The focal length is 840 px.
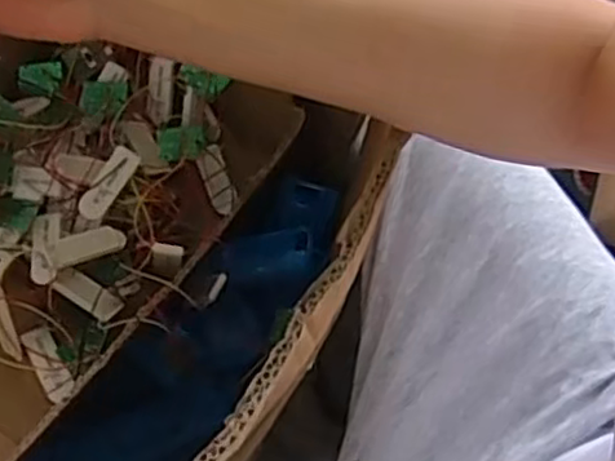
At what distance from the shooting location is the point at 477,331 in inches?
21.69

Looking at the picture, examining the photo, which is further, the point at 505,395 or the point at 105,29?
the point at 505,395

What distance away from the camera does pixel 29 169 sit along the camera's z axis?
0.590m

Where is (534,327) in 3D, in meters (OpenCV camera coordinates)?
(0.138, 0.059, 0.544)

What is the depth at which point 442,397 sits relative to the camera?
1.761 feet

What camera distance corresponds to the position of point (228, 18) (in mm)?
354

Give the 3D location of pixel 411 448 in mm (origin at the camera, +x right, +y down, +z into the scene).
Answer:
(61, 132, 525)

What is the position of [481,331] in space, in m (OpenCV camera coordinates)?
(0.108, 0.063, 0.550)

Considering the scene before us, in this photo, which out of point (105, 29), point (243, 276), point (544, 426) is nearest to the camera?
point (105, 29)

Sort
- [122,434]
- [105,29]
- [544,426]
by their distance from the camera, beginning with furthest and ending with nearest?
[122,434], [544,426], [105,29]

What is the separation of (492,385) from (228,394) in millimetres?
182

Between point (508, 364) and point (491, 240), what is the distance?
0.084m

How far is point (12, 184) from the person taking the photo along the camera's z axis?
0.587 m

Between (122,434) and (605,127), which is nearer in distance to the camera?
(605,127)

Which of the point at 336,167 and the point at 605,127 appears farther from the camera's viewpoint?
the point at 336,167

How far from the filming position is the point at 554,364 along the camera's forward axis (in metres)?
0.531

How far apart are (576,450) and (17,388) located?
0.341 metres

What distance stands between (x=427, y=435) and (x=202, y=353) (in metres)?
0.168

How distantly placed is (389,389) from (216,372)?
12.5 centimetres

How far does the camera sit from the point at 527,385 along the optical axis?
52.8 centimetres

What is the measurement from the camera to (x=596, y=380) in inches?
20.50

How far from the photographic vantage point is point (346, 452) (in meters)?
0.551

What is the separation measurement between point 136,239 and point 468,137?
272 millimetres
